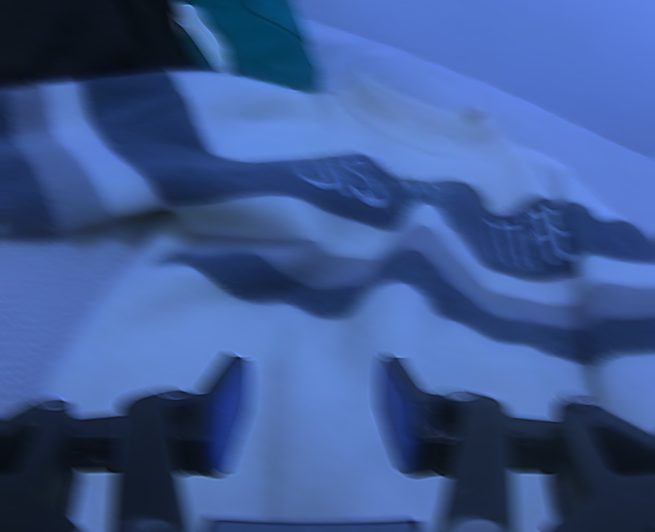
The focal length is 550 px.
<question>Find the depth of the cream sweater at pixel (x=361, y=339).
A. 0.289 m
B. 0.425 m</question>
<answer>A.</answer>
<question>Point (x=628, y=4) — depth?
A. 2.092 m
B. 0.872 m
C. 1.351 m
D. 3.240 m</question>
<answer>C.</answer>
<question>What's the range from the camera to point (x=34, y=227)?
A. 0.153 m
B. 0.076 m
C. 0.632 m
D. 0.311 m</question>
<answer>D.</answer>
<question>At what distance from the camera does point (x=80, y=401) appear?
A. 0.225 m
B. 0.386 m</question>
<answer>A.</answer>
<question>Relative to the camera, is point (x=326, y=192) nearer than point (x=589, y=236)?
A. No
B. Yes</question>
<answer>B.</answer>
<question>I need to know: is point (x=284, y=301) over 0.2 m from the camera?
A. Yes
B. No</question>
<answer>A.</answer>
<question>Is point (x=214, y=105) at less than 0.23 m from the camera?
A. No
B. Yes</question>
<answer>A.</answer>
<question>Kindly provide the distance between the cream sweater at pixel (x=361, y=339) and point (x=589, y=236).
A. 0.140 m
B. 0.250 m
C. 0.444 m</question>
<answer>B.</answer>
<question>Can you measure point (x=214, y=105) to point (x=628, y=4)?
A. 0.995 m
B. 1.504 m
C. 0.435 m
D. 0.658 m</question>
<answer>B.</answer>
